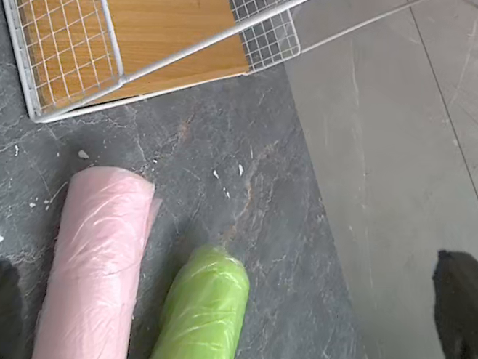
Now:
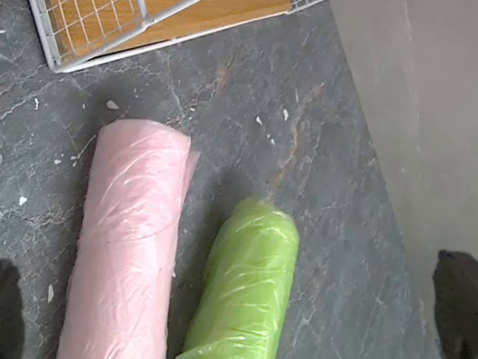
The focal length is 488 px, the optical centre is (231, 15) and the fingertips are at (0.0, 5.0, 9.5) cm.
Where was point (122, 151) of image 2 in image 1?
[92, 195]
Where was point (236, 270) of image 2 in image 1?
[190, 312]
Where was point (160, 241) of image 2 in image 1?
[124, 278]
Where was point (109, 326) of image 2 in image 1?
[75, 355]
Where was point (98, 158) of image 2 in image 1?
[70, 202]
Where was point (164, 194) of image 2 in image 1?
[129, 235]
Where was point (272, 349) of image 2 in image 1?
out of view
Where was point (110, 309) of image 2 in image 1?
[76, 339]
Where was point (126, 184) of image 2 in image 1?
[96, 225]
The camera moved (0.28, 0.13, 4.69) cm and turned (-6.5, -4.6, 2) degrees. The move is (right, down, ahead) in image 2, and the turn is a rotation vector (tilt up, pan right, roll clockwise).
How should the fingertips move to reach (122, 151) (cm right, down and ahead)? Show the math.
In image 1: (92, 195)
Lens distortion: small
Corrected for the turn = (92, 195) rotated by (6.5, 4.6, -2) degrees = (143, 135)
Shift in x = 143 - 122 = 21 px
Pixels from centre = 143 - 231 = -88 px
Depth = (focal length * move right - pixels from centre * move ahead) / shift = (488 * 0.28 - (-88) * 4.69) / 21 = (136.64 - (-412.72)) / 21 = 549.36 / 21 = 26.2 cm
Right of the camera ~ -5.9 cm
Down from the camera ~ 6.9 cm
Offset = (right, down, depth) - fingertips = (-5.9, 6.9, 26.2) - (0.0, 5.0, 9.5) = (-5.9, 1.9, 16.7) cm
Between the fingers? no
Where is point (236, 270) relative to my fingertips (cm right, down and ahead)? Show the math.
In image 1: (190, 312)
Lens distortion: small, but non-square pixels can throw off triangulation
Depth by eye ~ 30.9 cm
Right of the camera ~ 0.3 cm
Down from the camera ~ 15.2 cm
Offset = (right, down, depth) - fingertips = (0.3, 15.2, 30.9) - (0.0, 5.0, 9.5) = (0.3, 10.2, 21.4) cm
Between the fingers? no
